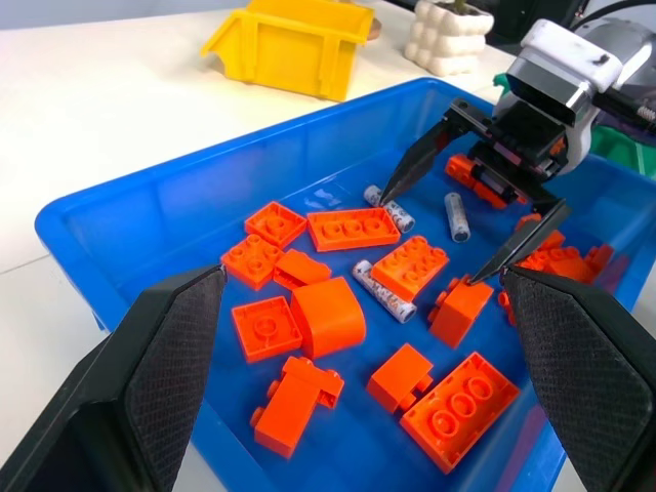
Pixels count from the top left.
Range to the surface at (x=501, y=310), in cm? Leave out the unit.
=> 26.0
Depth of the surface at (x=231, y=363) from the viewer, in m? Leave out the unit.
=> 0.209
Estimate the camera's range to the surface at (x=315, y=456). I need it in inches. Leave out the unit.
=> 7.1
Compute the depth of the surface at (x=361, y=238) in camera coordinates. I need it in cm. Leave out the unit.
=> 27.5
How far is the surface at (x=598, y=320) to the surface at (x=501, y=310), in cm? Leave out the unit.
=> 20.4
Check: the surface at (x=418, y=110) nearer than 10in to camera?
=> No
